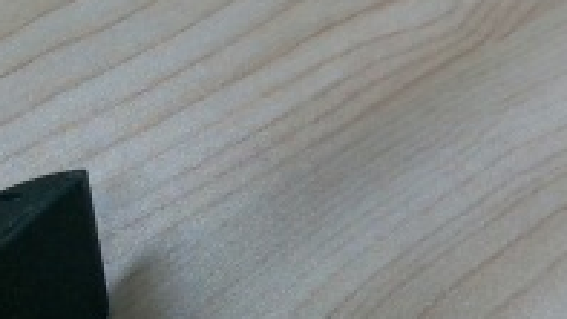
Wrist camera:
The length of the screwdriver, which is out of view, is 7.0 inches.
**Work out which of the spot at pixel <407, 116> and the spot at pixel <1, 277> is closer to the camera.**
Of the spot at pixel <407, 116> and the spot at pixel <1, 277>, nearest the camera position is the spot at pixel <1, 277>.

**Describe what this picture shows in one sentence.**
A dark gripper finger pokes in at the lower left over a pale wood-grain surface with nothing else on it.

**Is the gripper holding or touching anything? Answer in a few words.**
No object visible in its grip.

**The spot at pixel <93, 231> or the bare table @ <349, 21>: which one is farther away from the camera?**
Between the spot at pixel <93, 231> and the bare table @ <349, 21>, the object deeper in the scene is the bare table @ <349, 21>.

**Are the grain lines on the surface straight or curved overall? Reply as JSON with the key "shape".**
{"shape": "curved"}

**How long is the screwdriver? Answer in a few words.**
7.0 inches

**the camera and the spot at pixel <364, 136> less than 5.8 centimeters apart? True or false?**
False

